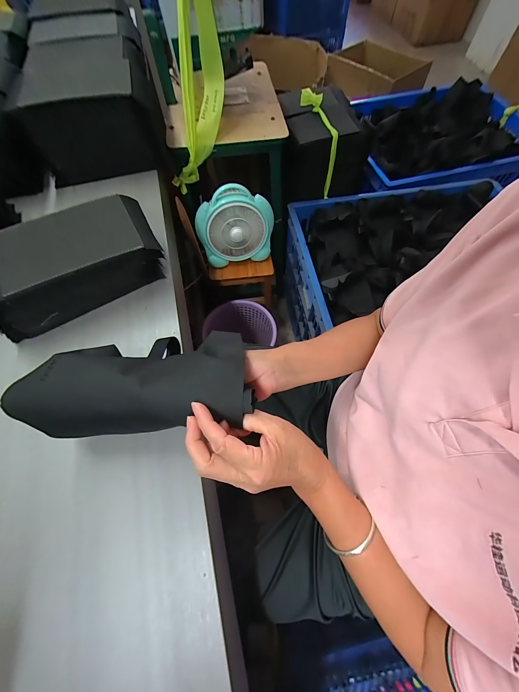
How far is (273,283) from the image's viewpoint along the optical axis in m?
1.336

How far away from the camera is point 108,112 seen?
55.6 cm

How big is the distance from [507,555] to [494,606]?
0.036 metres

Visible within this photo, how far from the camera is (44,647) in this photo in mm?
320

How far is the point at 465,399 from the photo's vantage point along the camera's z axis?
215 mm

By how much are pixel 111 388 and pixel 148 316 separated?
0.249m

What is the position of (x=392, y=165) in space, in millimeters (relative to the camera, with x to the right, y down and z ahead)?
(529, -720, 1091)

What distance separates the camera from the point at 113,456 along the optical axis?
41.0 cm

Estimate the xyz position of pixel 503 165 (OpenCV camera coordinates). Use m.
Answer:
(0.971, -0.718, 1.089)

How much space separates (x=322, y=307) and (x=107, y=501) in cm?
68.3

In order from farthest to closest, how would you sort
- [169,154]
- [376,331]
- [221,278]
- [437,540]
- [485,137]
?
[485,137], [221,278], [169,154], [376,331], [437,540]

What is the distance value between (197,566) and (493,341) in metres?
0.412

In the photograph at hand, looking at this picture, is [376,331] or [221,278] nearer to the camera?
[376,331]

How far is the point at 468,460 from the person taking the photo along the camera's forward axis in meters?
0.214

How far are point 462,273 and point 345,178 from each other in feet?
3.366

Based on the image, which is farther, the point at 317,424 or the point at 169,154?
the point at 169,154

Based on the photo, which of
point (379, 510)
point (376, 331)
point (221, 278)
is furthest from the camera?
point (221, 278)

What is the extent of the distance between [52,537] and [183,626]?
20.7 cm

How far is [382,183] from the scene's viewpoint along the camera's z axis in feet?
3.485

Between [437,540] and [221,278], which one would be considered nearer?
[437,540]

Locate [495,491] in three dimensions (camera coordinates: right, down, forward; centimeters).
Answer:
(16.6, 10.2, 19.2)

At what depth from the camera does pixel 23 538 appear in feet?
1.205

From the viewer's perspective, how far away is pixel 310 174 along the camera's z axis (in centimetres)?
94.9
